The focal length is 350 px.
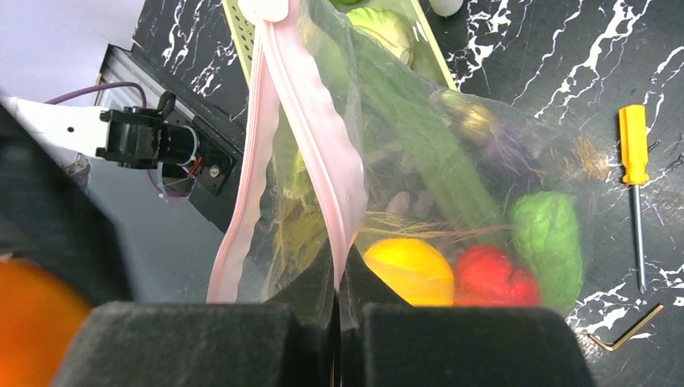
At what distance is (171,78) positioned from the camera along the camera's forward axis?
61.4cm

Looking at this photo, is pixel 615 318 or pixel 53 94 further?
pixel 53 94

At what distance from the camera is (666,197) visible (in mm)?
298

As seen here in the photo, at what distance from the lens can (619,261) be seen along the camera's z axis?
0.31 metres

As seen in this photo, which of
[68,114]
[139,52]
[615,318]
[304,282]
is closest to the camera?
[304,282]

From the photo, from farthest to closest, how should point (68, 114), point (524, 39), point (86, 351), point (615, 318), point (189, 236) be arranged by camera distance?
point (189, 236) > point (68, 114) > point (524, 39) > point (615, 318) > point (86, 351)

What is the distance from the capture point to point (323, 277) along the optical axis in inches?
3.81

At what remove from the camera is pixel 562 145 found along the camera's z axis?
337 millimetres

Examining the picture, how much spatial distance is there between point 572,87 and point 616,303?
204mm

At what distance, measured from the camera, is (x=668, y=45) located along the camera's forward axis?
11.74 inches

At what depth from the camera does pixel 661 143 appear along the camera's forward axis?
0.982 ft

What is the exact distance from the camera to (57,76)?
653 millimetres

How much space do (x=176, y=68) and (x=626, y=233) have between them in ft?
2.21

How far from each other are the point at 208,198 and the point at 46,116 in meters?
0.23

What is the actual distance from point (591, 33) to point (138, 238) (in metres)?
0.74

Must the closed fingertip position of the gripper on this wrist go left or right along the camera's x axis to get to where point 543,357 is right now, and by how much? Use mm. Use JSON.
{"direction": "right", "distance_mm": 26}

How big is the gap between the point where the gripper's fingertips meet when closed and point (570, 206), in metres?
0.29

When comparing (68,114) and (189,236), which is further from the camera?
(189,236)

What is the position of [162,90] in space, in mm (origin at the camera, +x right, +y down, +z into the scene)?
(-325, -192, 626)

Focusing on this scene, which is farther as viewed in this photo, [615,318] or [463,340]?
[615,318]

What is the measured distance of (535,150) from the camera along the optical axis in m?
0.35

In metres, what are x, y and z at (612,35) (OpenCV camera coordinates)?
(0.247, -0.147, 0.316)

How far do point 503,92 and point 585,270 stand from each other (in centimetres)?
19.1

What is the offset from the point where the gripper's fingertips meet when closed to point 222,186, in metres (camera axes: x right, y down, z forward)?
(-0.181, -0.034, 0.400)

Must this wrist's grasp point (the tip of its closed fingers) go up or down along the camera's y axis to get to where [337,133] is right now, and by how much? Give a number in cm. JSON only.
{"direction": "up", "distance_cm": 3.8}

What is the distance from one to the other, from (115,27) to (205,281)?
52.7 centimetres

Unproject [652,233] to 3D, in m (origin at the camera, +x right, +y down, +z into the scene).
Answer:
(0.270, 0.032, 0.302)
